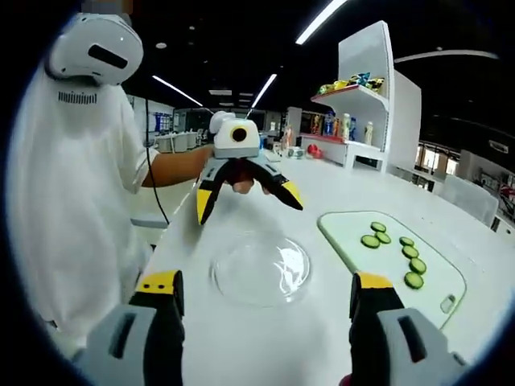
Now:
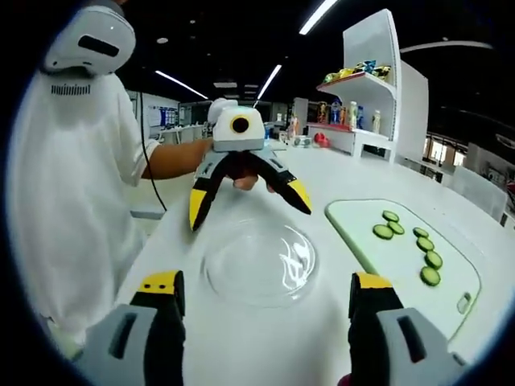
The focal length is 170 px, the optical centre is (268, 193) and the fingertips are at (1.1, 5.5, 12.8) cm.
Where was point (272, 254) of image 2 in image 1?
[270, 262]
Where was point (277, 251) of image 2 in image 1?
[273, 259]
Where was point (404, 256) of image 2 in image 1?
[389, 263]
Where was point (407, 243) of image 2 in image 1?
[393, 251]
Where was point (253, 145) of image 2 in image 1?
[250, 152]
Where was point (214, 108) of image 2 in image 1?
[215, 120]
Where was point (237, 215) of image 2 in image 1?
[235, 221]
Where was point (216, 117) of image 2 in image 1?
[217, 127]
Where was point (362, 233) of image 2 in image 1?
[351, 243]
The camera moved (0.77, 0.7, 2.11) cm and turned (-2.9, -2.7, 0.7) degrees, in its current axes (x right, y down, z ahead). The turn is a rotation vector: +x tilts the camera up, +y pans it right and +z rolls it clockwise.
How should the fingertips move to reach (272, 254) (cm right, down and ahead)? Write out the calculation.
Match in image 1: (270, 262)
Lens distortion: small
With the camera's turn undone = (270, 262) rotated by (2.9, 2.7, -0.7) degrees = (279, 252)
Shift in x = 279 - 272 = 7 px, too small to triangulate
Depth by eye ≈ 16.8 cm
Right of the camera ≈ 0.5 cm
Down from the camera ≈ 6.4 cm
Offset = (right, down, depth) - fingertips = (0.5, 6.4, 16.8) - (1.1, 5.5, 12.8) = (-0.6, 0.9, 4.0) cm
Between the fingers? no
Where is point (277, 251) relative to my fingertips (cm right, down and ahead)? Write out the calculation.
Match in image 1: (273, 259)
Lens distortion: small
With the camera's turn undone = (273, 259) rotated by (2.9, 2.7, -0.7) degrees = (282, 249)
Shift in x = 282 - 277 = 5 px, too small to triangulate
Depth by eye ≈ 17.4 cm
Right of the camera ≈ 1.0 cm
Down from the camera ≈ 6.2 cm
Offset = (right, down, depth) - fingertips = (1.0, 6.2, 17.4) - (1.1, 5.5, 12.8) = (-0.1, 0.7, 4.6) cm
Between the fingers? no
